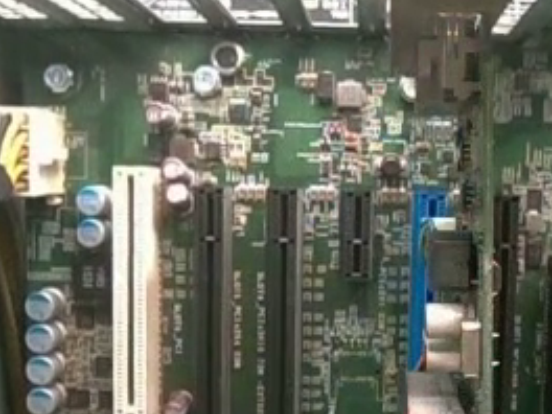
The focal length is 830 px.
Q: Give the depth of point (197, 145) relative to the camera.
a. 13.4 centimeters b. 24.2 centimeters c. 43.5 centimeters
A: b
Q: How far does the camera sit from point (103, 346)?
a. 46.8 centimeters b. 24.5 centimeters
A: b
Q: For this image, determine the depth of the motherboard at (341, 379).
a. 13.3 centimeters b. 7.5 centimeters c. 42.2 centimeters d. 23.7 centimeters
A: d
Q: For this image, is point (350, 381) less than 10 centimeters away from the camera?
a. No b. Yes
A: a
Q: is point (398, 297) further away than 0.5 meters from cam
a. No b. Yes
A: a
